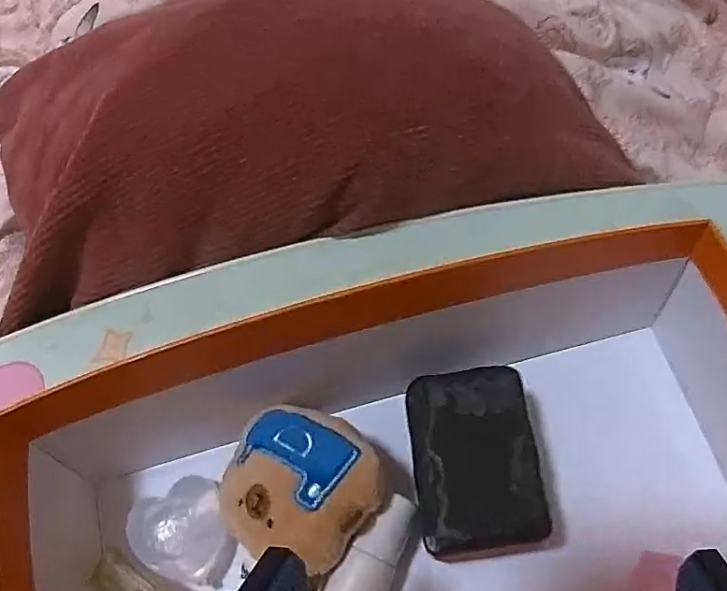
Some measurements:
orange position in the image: not in this picture
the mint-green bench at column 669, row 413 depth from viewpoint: mint-green bench not visible
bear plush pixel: column 303, row 488
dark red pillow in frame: Y
